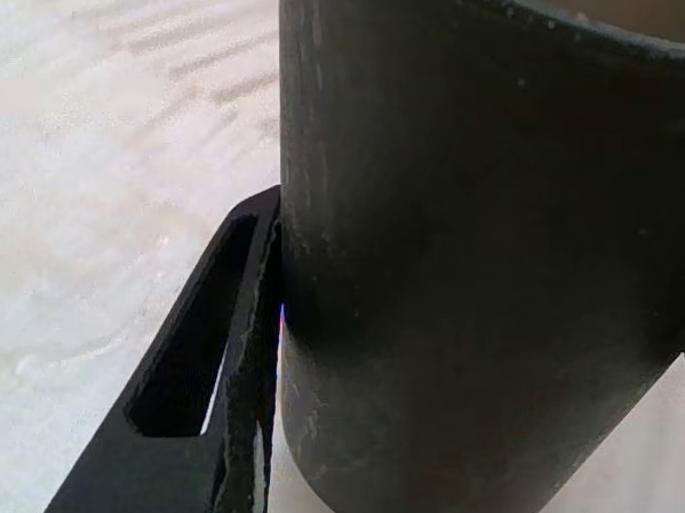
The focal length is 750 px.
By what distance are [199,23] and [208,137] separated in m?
0.08

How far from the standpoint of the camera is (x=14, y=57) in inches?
11.02

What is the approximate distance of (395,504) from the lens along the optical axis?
14.0cm

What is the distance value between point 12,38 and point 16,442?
0.575ft

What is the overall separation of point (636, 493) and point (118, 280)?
15.0 centimetres

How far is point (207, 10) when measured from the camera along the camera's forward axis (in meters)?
0.32

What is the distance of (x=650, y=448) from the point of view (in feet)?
0.63

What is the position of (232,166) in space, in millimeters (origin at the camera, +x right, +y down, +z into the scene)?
(-36, -30, 251)

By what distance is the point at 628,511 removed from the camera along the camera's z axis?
17.9 centimetres

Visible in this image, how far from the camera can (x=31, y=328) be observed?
0.654 feet

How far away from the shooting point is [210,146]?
0.845 feet

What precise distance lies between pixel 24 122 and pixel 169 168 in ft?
0.17

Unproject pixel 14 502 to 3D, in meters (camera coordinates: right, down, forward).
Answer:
(-0.071, 0.054, 0.168)

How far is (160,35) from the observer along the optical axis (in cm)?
30.1

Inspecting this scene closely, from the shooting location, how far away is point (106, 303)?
0.21 metres

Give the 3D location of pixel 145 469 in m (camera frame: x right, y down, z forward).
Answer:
(-0.022, 0.025, 0.088)
